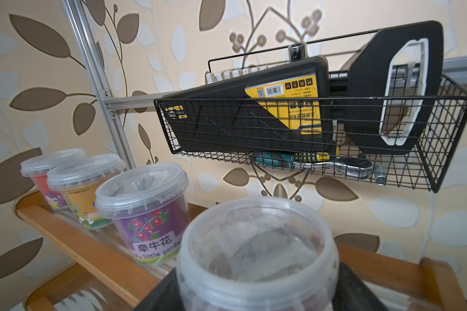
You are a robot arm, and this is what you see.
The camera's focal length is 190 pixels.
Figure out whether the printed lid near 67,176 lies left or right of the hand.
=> left
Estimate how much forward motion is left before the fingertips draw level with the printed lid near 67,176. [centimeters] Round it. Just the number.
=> 11
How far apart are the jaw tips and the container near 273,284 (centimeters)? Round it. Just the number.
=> 4
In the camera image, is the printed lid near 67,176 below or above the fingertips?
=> above
